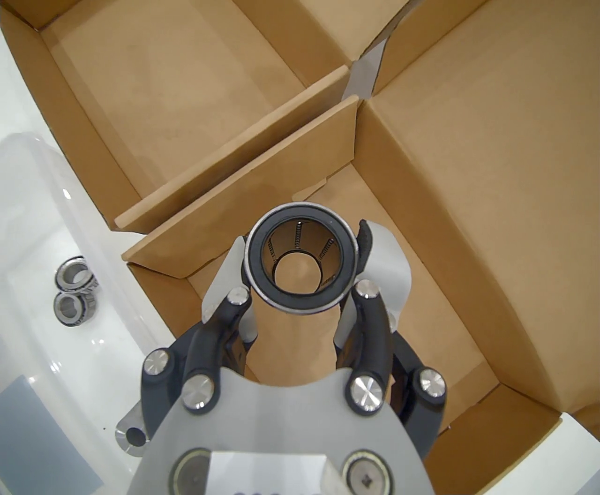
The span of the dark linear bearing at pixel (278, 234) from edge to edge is 4.9 cm.
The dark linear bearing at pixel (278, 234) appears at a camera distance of 11.0 cm.
